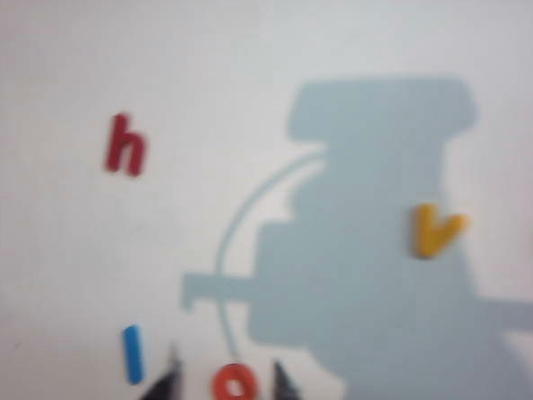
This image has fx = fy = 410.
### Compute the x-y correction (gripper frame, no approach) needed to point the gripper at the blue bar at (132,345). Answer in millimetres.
Left: 65 millimetres and down: 97 millimetres

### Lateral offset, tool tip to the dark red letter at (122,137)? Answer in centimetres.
Left: 7.0 centimetres

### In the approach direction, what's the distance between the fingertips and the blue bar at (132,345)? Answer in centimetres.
Roughly 8.9 centimetres

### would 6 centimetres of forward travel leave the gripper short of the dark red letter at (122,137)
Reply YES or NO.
YES

